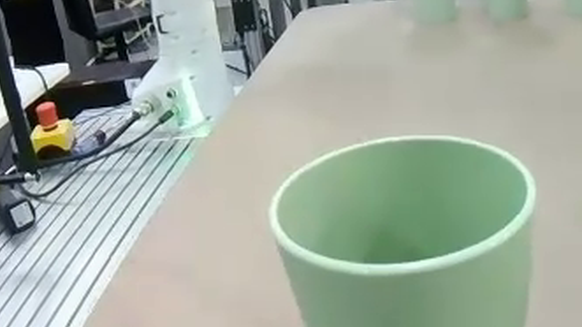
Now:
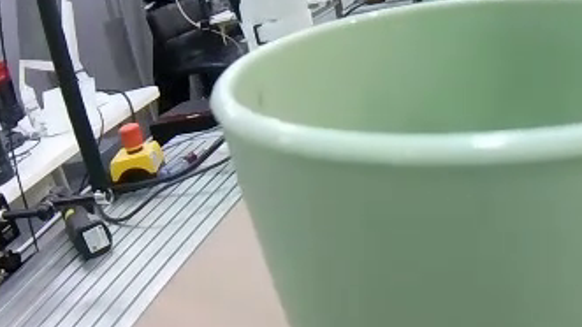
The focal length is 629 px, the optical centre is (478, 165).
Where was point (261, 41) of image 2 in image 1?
[170, 30]
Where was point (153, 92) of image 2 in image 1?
[64, 69]
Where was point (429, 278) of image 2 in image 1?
[350, 301]
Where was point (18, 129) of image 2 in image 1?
out of view
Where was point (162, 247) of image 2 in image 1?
[83, 222]
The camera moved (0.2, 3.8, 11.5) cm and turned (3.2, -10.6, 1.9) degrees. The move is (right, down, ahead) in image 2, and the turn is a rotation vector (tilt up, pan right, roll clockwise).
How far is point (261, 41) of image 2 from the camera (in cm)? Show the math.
Same point in image 1: (170, 30)
Lens distortion: too large to triangulate
Depth ≈ 95.0 cm
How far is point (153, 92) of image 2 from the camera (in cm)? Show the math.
Same point in image 1: (64, 69)
Lens distortion: too large to triangulate
Depth ≈ 117.4 cm
